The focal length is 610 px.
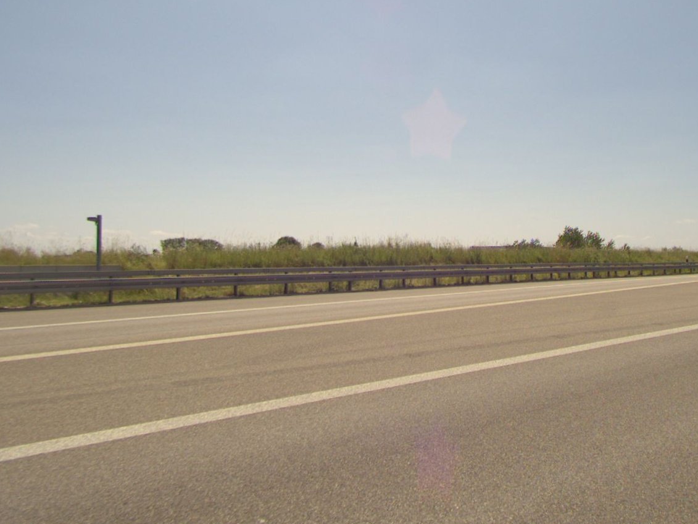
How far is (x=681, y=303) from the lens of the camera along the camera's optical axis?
15395 mm

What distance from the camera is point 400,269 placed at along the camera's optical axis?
25.0 meters

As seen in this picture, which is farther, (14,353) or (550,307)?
(550,307)

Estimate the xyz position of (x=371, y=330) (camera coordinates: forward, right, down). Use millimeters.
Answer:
(10634, 415, 1130)

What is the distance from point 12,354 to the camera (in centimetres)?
826

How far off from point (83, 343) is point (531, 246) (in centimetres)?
3322

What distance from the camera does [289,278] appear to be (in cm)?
2136

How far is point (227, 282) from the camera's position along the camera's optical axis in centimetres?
1982

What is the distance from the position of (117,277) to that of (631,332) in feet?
44.2

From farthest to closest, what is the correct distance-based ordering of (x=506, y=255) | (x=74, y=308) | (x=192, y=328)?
(x=506, y=255), (x=74, y=308), (x=192, y=328)

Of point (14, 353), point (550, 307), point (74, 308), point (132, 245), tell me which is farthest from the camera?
point (132, 245)

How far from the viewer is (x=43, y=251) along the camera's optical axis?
20.1m

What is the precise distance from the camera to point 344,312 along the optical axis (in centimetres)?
1332

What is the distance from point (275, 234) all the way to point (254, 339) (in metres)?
16.5

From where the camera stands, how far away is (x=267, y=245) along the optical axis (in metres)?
25.9

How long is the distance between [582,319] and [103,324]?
9.23m

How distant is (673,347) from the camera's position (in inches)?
341

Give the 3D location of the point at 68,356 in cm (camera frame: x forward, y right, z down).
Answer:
(809, -356, 116)

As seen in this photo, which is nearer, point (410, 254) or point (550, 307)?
point (550, 307)

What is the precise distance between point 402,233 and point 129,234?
14066mm

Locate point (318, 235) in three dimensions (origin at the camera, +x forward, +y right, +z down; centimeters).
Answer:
(2698, -129, -113)

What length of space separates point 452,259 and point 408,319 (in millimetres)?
20593

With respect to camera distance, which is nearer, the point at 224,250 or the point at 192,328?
the point at 192,328
